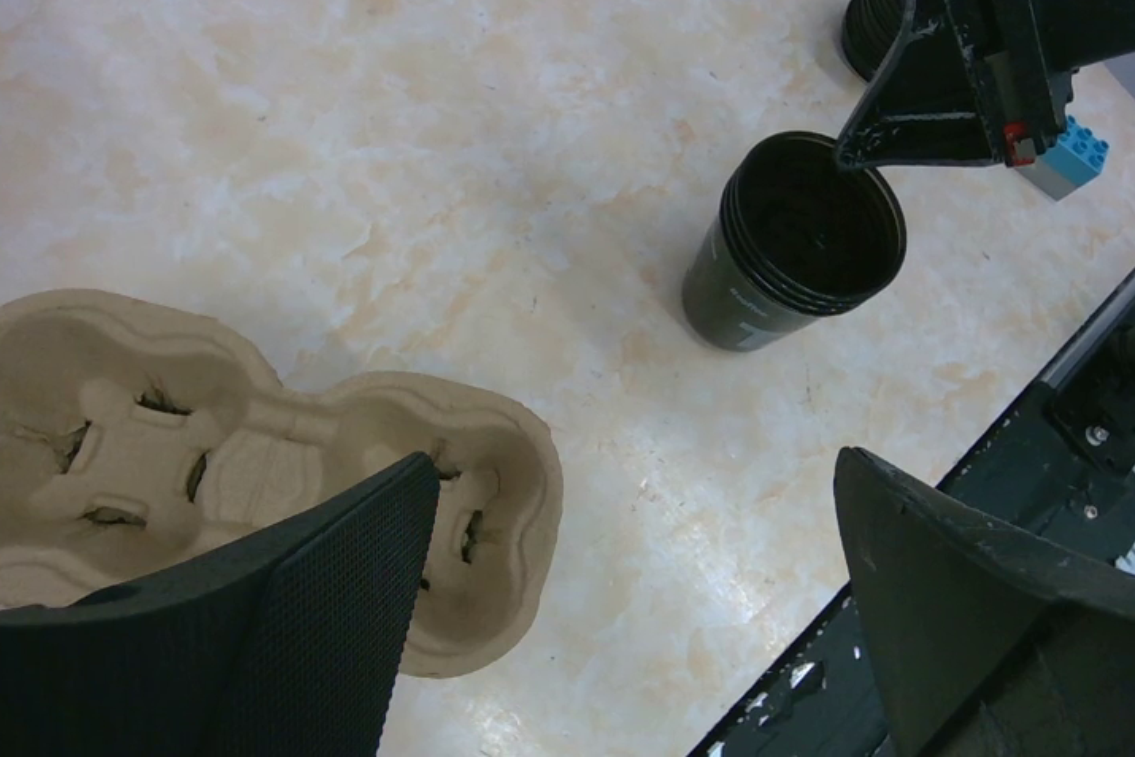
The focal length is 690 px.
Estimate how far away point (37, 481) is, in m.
0.251
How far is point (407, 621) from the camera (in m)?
0.129
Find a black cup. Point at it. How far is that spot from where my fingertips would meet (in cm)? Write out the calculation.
Where the fingertips would meet: at (634, 465), depth ≈ 14.9 cm
Black cup: at (818, 234), depth ≈ 35.8 cm
Forward = object depth - fingertip depth = 35.8 - 14.9 = 20.9 cm
Right of the fingertips ≈ 9.6 cm
Down from the fingertips ≈ -9.4 cm
Straight-line distance = √(forward² + right² + down²) = √(20.9² + 9.6² + (-9.4)²) = 24.8 cm
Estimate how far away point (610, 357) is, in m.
0.386
